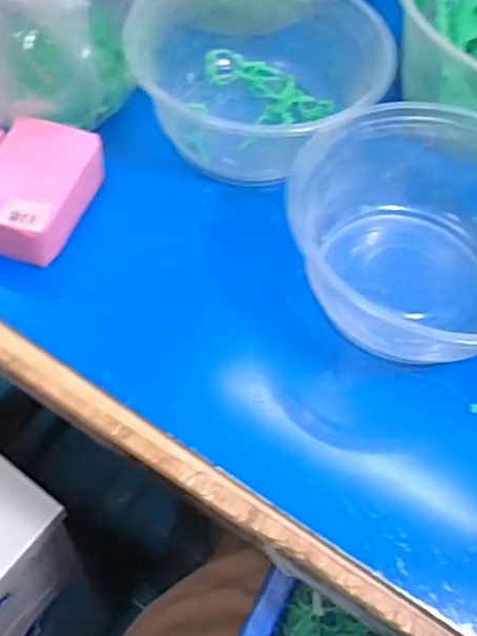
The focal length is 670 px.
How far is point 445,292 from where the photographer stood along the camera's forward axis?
0.34 metres

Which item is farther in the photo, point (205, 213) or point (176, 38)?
point (176, 38)

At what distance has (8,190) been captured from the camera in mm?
320

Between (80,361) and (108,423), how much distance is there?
3.3cm

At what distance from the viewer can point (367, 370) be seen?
1.042 ft

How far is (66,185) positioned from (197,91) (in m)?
0.12

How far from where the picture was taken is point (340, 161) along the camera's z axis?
33.2cm

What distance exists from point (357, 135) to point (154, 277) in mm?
122

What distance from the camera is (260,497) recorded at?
28.2 centimetres

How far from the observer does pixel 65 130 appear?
0.34 meters

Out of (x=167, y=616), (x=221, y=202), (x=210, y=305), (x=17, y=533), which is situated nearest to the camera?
(x=210, y=305)

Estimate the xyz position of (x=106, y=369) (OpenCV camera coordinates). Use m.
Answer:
(-0.061, 0.024, 0.305)

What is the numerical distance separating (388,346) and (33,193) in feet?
0.61

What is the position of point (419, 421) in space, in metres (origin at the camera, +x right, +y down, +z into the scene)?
(0.083, 0.048, 0.312)

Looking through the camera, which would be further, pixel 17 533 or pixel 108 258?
pixel 17 533

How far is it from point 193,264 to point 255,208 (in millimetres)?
47

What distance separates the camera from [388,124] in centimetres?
33.1

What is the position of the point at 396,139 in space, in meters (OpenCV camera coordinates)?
(0.079, -0.090, 0.341)

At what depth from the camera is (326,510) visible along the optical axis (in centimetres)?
28.2

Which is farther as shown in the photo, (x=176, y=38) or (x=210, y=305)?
(x=176, y=38)

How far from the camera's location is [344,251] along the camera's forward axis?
34.7cm

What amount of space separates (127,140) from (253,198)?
82 mm

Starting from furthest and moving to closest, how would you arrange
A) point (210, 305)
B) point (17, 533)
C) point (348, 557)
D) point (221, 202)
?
point (17, 533), point (221, 202), point (210, 305), point (348, 557)
